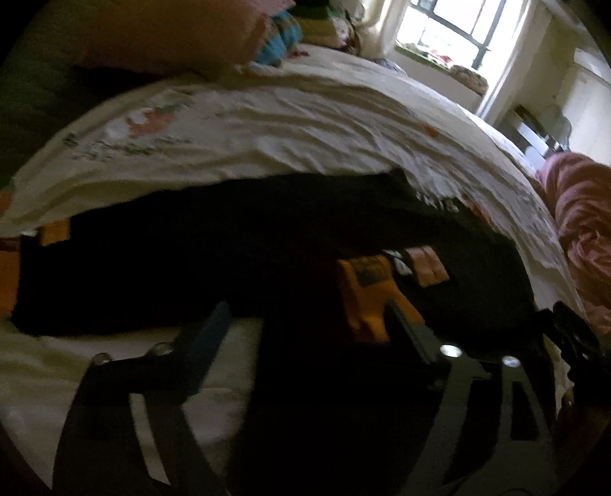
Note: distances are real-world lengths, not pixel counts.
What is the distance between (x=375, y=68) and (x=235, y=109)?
1.122 meters

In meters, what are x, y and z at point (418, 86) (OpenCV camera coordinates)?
(0.679, -0.939, 1.058)

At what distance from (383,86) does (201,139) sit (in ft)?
2.673

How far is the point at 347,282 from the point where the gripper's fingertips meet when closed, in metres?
0.066

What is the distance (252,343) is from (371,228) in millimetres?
159

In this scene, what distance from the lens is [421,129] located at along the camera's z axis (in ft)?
1.544

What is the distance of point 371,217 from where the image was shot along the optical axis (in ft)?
0.798

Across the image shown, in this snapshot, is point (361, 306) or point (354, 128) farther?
point (354, 128)

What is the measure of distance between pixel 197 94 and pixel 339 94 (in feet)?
0.995

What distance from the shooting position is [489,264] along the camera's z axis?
247mm

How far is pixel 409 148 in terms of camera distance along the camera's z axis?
0.409m

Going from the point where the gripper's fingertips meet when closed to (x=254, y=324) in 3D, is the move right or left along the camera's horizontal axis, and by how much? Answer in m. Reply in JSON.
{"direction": "left", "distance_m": 0.036}

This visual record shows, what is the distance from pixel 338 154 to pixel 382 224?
0.135 m

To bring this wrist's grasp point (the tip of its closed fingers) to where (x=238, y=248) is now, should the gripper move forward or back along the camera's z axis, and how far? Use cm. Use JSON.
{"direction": "forward", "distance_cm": 5.3}

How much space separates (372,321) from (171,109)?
0.432 metres

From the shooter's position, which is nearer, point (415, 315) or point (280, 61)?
point (415, 315)

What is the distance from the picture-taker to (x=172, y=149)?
248mm

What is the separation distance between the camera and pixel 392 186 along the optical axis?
0.282 metres

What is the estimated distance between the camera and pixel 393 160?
13.67 inches

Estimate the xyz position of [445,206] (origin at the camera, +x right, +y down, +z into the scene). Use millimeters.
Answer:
(202, -52, 295)

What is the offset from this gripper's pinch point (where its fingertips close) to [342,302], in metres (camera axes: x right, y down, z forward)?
(0.030, 0.012, 0.049)

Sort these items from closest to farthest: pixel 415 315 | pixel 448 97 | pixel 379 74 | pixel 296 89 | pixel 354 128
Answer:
pixel 415 315 → pixel 354 128 → pixel 296 89 → pixel 379 74 → pixel 448 97

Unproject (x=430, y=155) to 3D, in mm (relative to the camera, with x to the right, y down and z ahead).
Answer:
(261, -183, 417)

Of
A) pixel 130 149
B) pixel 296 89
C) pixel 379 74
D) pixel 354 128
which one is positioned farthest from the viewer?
pixel 379 74

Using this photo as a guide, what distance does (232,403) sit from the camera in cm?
11.9

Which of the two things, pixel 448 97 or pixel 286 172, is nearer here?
pixel 286 172

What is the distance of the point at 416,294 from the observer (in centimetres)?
19.7
